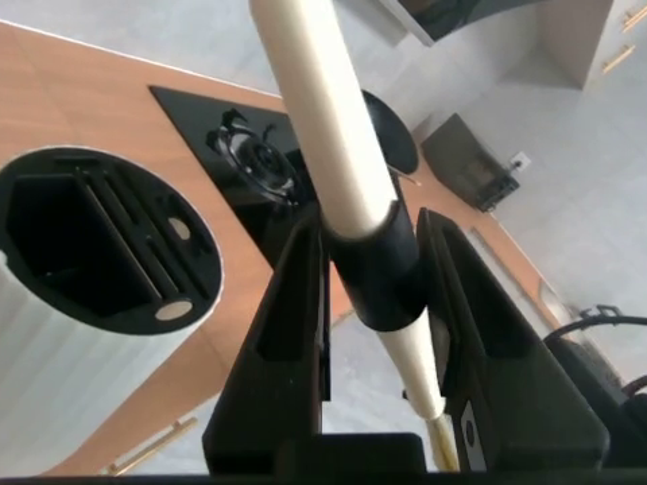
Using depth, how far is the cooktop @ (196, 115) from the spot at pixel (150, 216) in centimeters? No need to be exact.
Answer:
61
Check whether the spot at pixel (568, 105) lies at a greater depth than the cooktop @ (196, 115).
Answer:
Yes.
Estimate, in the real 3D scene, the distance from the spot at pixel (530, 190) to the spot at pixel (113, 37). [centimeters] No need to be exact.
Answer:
169
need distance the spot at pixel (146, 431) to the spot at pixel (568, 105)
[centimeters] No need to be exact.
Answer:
193
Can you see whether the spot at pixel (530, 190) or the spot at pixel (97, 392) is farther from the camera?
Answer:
spot at pixel (530, 190)
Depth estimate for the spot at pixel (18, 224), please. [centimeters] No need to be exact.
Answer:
23
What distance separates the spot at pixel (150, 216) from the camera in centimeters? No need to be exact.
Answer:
29
